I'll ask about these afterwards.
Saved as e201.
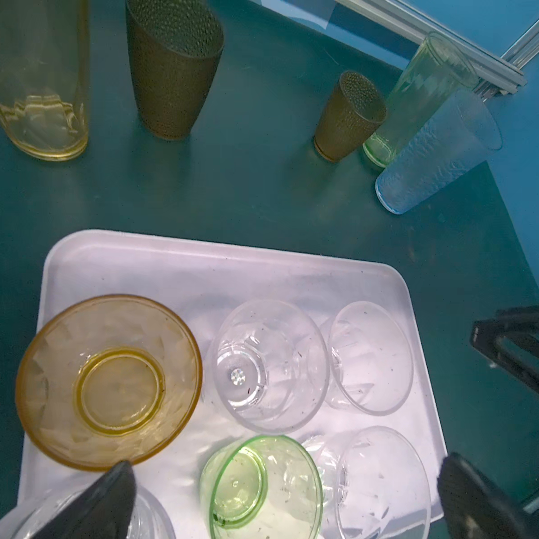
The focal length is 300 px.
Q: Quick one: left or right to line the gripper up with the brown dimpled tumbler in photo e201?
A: left
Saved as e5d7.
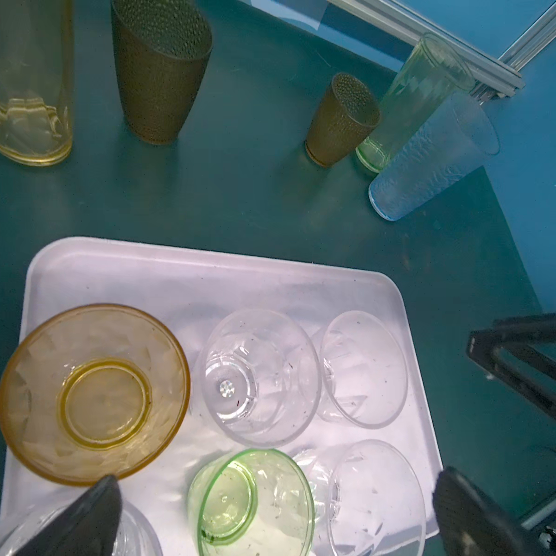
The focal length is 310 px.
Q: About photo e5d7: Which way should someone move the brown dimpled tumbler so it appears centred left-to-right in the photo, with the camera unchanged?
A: right
